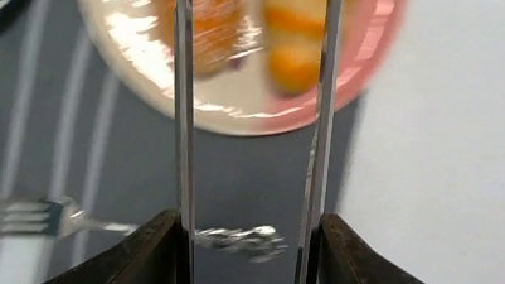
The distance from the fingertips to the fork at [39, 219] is 9 inches.
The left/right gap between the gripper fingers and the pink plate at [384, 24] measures 3 inches to the right.
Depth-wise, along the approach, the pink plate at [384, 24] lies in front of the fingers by 8 inches.
